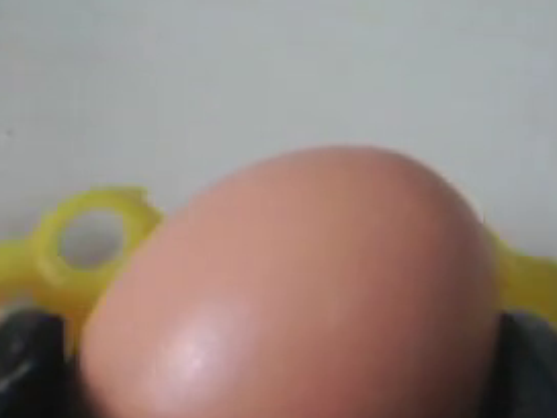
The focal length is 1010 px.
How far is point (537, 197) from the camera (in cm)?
18.2
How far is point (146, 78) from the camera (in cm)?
19.4
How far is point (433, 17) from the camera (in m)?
0.198
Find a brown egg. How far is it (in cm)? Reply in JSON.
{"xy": [283, 361], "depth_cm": 9.0}
